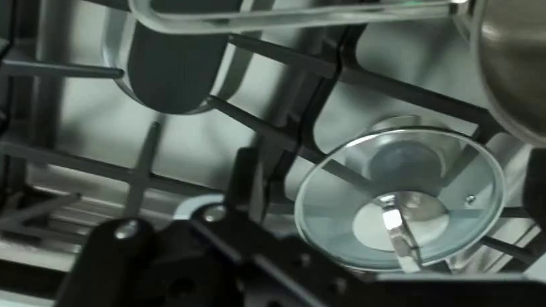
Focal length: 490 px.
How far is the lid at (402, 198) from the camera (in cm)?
40.2
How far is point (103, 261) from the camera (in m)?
0.10
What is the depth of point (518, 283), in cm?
9.6
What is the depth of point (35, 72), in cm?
33.2
